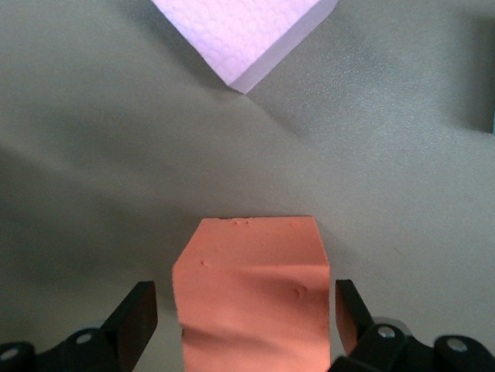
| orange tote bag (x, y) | No orange tote bag visible |
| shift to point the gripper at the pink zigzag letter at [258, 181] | Not in view |
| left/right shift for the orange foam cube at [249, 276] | 4 mm to the right |
